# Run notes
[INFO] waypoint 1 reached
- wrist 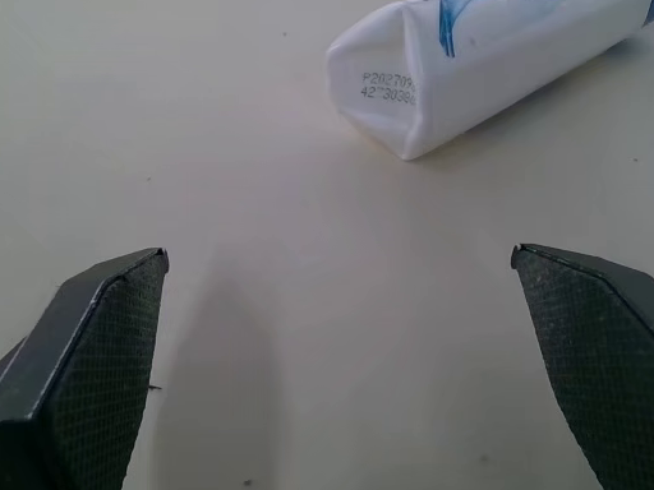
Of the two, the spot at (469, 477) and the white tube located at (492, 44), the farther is the white tube located at (492, 44).
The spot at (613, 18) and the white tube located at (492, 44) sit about 61 mm from each other.
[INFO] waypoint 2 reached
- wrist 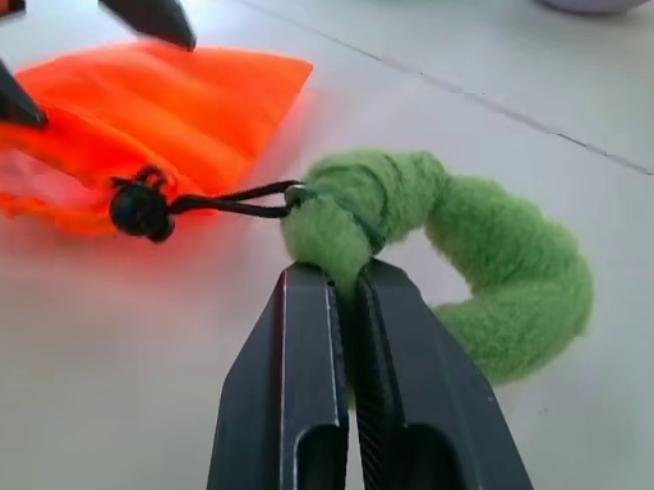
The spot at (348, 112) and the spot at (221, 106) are 77 mm apart.
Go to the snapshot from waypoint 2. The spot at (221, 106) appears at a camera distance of 243 mm.
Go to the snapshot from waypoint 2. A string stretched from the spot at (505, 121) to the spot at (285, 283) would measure 239 mm.
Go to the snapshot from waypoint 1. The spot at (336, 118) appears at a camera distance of 165 mm.
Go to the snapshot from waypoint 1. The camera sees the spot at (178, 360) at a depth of 105 mm.
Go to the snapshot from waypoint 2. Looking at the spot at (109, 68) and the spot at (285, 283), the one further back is the spot at (109, 68).
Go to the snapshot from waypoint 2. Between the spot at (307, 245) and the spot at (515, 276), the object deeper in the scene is the spot at (515, 276).
